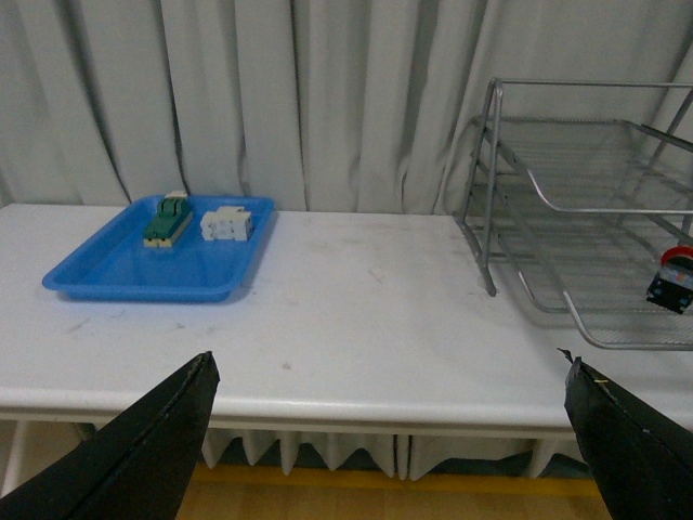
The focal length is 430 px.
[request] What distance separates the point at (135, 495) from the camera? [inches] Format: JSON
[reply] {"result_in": 2.8}
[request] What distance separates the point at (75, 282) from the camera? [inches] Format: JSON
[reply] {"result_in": 23.1}
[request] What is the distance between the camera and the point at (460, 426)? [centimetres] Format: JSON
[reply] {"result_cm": 42.1}
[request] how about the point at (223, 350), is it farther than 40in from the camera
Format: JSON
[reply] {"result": false}
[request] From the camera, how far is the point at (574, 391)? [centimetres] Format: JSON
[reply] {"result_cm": 9.6}
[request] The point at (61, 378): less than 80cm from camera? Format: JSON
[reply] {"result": true}
